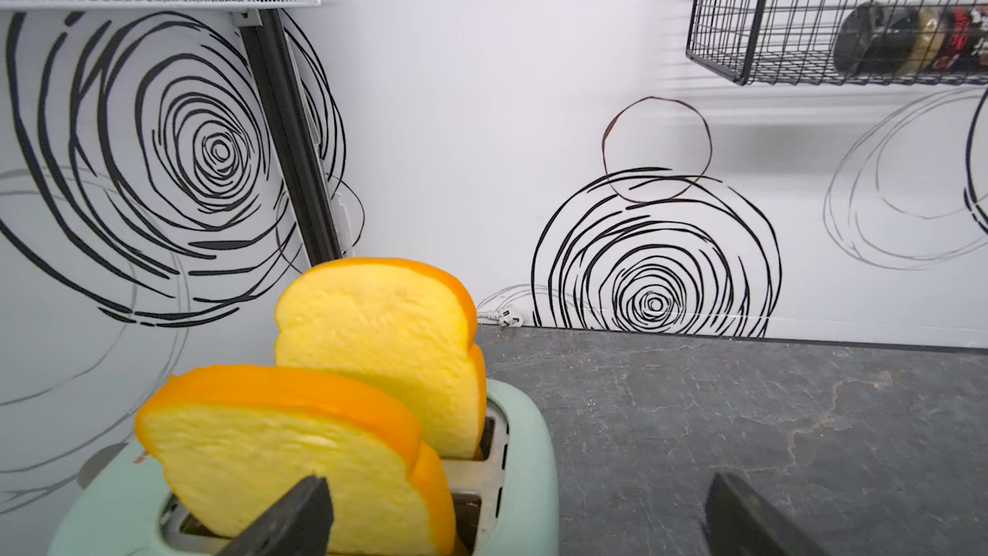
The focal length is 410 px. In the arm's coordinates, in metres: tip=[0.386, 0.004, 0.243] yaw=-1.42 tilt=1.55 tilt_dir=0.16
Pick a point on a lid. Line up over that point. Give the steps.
Lid: pixel (881, 29)
Going straight down, the gripper lands: below the image
Offset right in the image ≈ 0.219 m
Offset up in the image ≈ 0.216 m
Image right, in the arm's axes = (cos(yaw), sin(yaw)) = (cos(-1.42), sin(-1.42)) = (0.150, -0.989)
Image up, in the arm's axes = (-sin(yaw), cos(yaw)) = (0.989, 0.150)
Move = offset right × image right + offset up × image up = 0.219 × (0.150, -0.989) + 0.216 × (0.989, 0.150) = (0.246, -0.184) m
Goal = tip + move = (0.386, 0.004) + (0.246, -0.184) = (0.632, -0.180) m
Length of the move = √(0.246² + (-0.184)²) = 0.307 m
Lined up before moving (within 0.02 m)? 0.307 ≥ 0.02, so no
